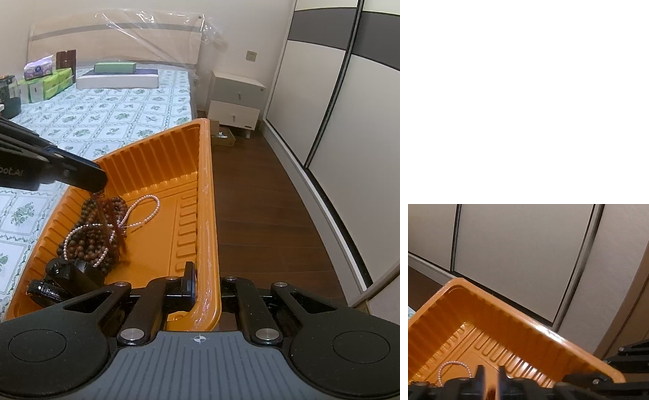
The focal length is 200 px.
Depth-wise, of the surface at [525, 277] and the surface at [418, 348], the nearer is the surface at [418, 348].
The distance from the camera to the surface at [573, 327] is 115 cm.
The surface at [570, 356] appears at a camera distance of 21 cm.
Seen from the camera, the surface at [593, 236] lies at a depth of 92 cm.
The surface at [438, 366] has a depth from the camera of 25 cm.
